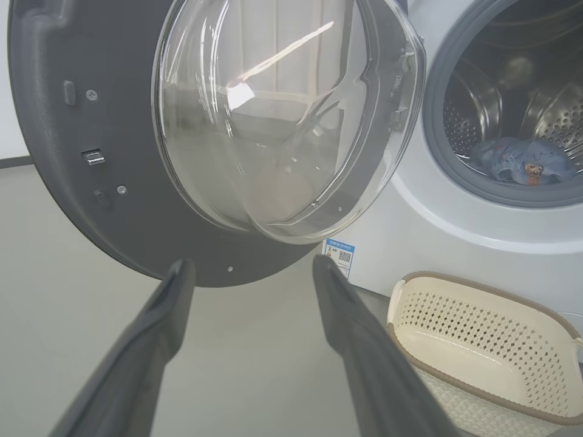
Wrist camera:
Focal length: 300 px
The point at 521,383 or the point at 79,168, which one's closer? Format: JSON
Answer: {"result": "point at 79,168"}
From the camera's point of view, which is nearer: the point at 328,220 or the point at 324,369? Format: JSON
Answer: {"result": "point at 328,220"}
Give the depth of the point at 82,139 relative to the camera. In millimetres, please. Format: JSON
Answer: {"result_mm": 200}
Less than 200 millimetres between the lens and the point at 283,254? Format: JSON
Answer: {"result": false}
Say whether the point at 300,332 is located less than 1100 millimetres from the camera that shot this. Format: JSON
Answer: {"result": true}
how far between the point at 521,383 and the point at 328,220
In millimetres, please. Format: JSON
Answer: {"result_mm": 494}
